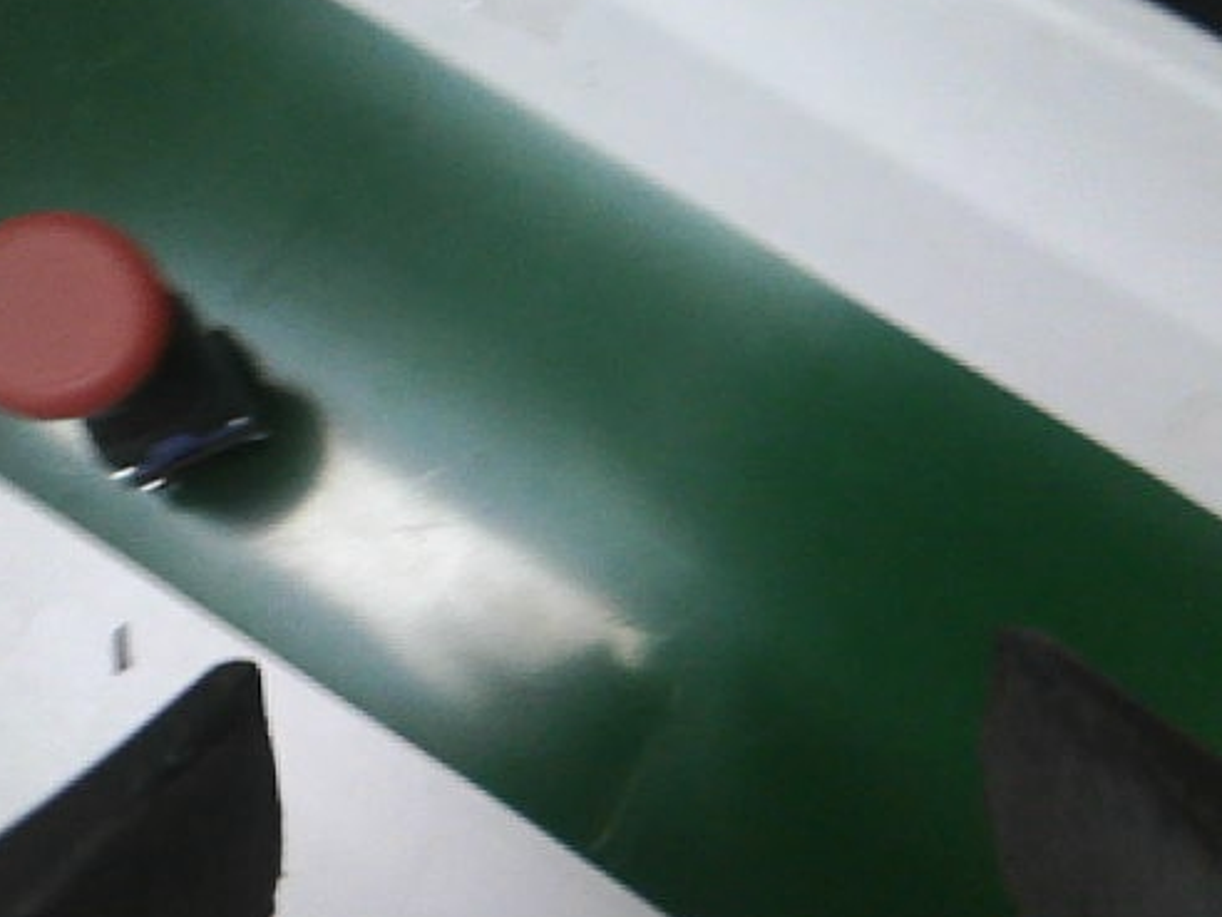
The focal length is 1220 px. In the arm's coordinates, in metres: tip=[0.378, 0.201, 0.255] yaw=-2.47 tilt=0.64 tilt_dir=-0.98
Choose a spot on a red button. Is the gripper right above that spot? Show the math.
Red button: pixel (55, 301)
Spot straight below the gripper: (605, 755)
Gap right in the image ~ -0.078 m
Gap up in the image ~ 0.061 m
Image right, in the arm's axes = (cos(yaw), sin(yaw)) = (cos(-2.47), sin(-2.47)) = (-0.783, -0.622)
Image up, in the arm's axes = (-sin(yaw), cos(yaw)) = (0.622, -0.783)
Move = gap right * image right + gap up * image up = -0.078 * (-0.783, -0.622) + 0.061 * (0.622, -0.783) = (0.099, 0.001) m
Target = tip + move = (0.378, 0.201) + (0.099, 0.001) = (0.477, 0.202) m
Length of the move = sqrt(0.099**2 + 0.001**2) = 0.099 m
Lined up (within 0.02 m)? 0.099 >= 0.02, so no
